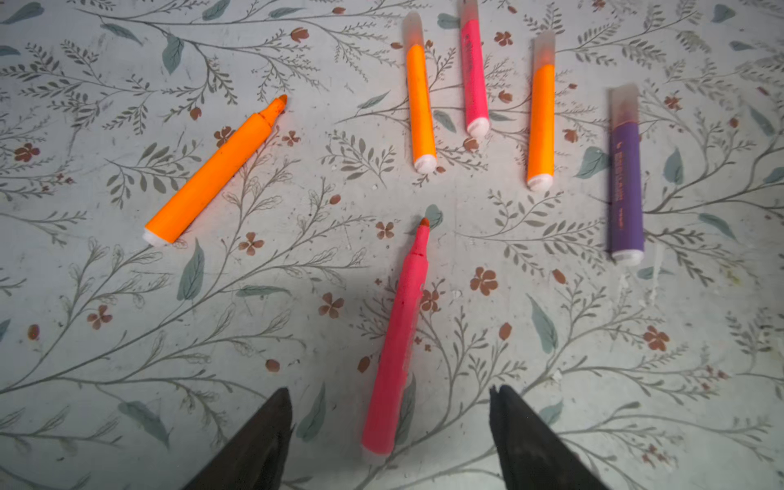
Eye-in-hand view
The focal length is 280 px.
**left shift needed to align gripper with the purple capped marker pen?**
nope

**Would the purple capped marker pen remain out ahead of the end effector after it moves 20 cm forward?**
nope

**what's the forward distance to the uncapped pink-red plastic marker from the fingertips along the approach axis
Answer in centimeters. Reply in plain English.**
About 5.3 cm, forward only.

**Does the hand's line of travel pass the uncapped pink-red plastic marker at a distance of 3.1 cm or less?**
yep

